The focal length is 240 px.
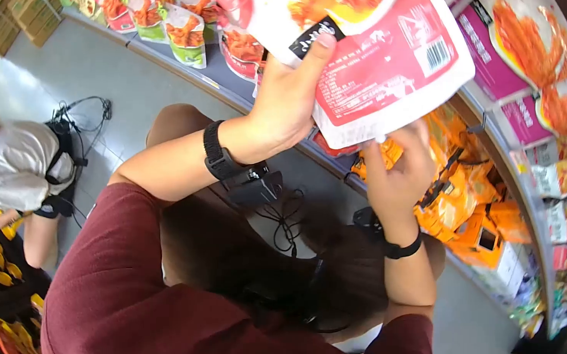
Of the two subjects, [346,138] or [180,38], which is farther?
[180,38]

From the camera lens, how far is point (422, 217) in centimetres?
74.6

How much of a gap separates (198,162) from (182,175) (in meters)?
0.027

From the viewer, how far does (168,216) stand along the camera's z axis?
35.9cm

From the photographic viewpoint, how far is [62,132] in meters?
0.644

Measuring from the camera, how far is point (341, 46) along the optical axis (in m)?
0.174

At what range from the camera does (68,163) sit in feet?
2.119

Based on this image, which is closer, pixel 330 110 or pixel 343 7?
pixel 343 7

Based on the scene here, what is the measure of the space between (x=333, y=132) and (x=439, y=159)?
59.2 centimetres

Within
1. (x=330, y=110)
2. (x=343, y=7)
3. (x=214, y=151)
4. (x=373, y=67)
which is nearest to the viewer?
(x=343, y=7)

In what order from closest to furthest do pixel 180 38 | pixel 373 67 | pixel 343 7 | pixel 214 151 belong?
pixel 343 7 → pixel 373 67 → pixel 214 151 → pixel 180 38

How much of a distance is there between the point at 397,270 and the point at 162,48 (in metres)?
0.958

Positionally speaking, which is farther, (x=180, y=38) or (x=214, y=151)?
(x=180, y=38)

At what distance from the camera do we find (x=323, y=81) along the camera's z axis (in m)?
0.201

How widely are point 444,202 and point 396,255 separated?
1.743 feet

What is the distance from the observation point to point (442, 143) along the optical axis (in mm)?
607

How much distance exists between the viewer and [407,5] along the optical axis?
14.0cm

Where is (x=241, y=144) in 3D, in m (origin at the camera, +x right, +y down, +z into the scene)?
(-0.041, -0.033, 0.231)

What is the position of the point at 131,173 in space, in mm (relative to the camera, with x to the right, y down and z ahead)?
(-200, -4, 267)

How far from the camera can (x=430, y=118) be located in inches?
22.97

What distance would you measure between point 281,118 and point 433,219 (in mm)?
778

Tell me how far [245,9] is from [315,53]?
81 mm

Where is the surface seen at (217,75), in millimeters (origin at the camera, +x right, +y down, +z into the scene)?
(-212, -338, 710)
